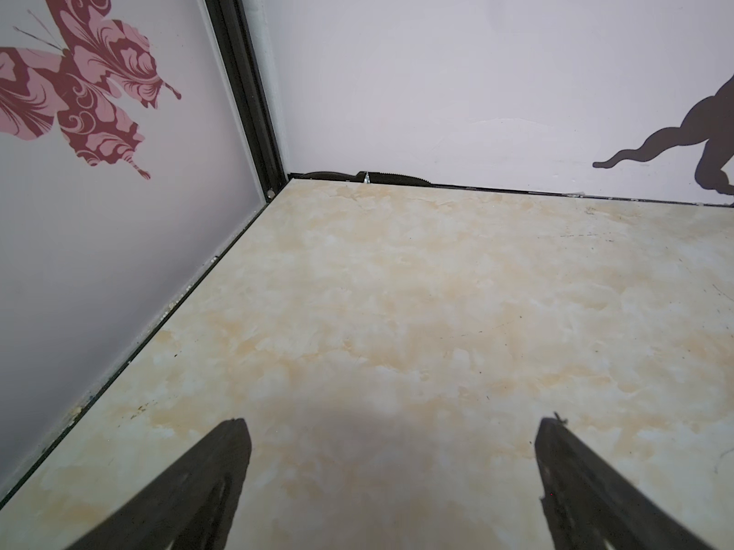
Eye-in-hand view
Operator: How far away does the spot at pixel [475, 343] sit from the point where this was shot? Roughly is fine.
Robot: 9 inches.
Operator: How far away does the spot at pixel [488, 129] sit from the point where this was shot? Roughly is fine.
Robot: 15 inches.
Operator: How far away does the spot at pixel [96, 240] sit from the point where this was shot? Roughly is fine.
Robot: 11 inches.
Operator: How far away does the spot at pixel [507, 506] sit from the point where this was shot? Roughly is fine.
Robot: 6 inches.
Operator: How far away does the spot at pixel [134, 500] sit from the point where this was shot? Roughly is fine.
Robot: 3 inches.
Operator: How far away does the spot at pixel [553, 242] sit from the point where this was shot? Roughly is fine.
Robot: 12 inches.
Operator: Looking at this photo, what's the depth of the spot at pixel [296, 61]? Roughly is fine.
Robot: 16 inches.
